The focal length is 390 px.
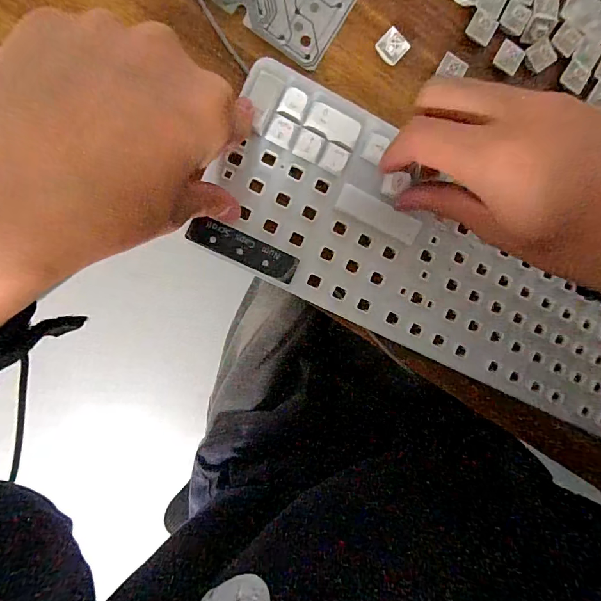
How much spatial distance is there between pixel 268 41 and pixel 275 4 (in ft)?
0.07

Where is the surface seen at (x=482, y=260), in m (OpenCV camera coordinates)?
(0.127, -0.029, 0.270)

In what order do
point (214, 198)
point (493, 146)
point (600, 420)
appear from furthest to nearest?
point (600, 420), point (214, 198), point (493, 146)

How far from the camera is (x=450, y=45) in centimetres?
25.9

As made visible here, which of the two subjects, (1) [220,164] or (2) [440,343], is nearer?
(1) [220,164]

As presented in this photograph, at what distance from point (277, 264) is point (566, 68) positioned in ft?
0.80

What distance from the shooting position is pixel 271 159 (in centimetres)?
24.9

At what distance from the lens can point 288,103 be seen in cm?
24.0

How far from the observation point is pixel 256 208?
251 mm

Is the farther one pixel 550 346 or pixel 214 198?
pixel 550 346

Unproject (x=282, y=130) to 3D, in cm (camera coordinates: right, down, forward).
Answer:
(-1.1, -10.6, 24.0)

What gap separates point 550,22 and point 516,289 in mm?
180

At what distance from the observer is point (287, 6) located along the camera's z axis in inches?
9.49

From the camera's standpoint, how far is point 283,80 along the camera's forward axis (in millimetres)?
242

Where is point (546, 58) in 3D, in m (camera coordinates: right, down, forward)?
(0.168, -0.166, 0.259)

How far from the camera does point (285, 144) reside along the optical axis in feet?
0.80

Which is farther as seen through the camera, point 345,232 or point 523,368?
point 523,368

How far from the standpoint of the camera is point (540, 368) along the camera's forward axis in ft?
0.94

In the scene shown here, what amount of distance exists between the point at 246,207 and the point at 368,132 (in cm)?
9.4

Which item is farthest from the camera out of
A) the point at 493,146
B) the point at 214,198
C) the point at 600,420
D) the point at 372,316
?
the point at 600,420

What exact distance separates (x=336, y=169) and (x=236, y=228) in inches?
2.95

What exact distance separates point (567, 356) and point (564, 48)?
218 mm

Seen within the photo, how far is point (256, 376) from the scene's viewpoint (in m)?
0.43
